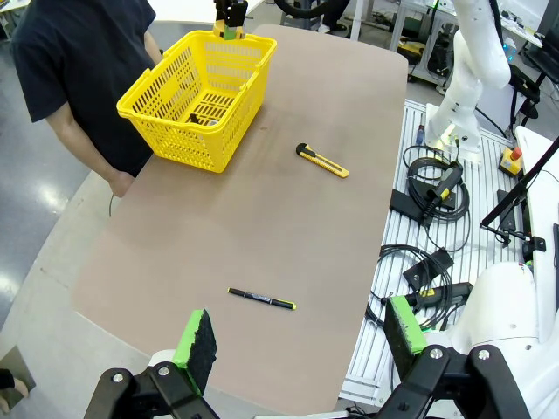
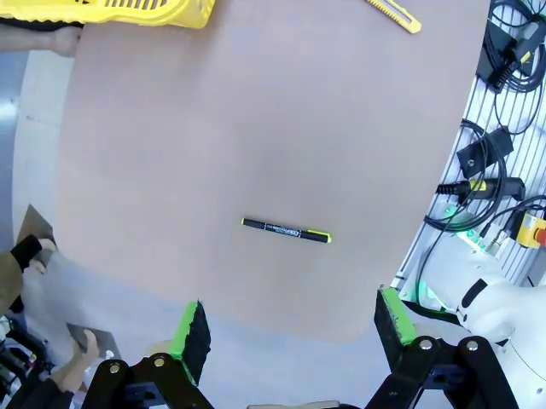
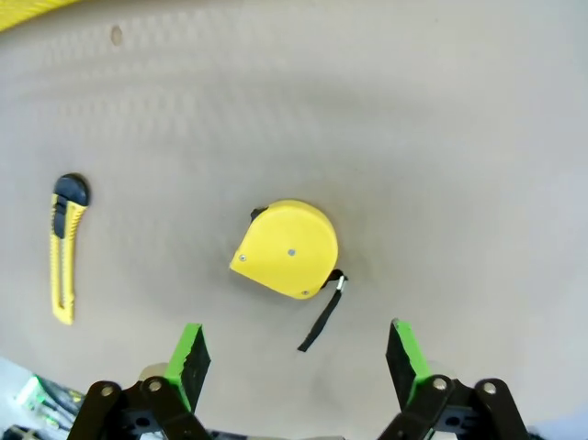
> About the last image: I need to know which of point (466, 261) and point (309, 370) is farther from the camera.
Of point (466, 261) and point (309, 370), the more distant from the viewpoint is point (309, 370).
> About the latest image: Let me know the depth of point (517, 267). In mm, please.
From the look of it, point (517, 267) is 216mm from the camera.
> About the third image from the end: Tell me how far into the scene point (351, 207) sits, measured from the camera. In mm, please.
Point (351, 207) has a depth from the camera of 694mm.
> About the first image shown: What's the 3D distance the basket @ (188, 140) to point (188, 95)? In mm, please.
The basket @ (188, 140) and point (188, 95) are 281mm apart.
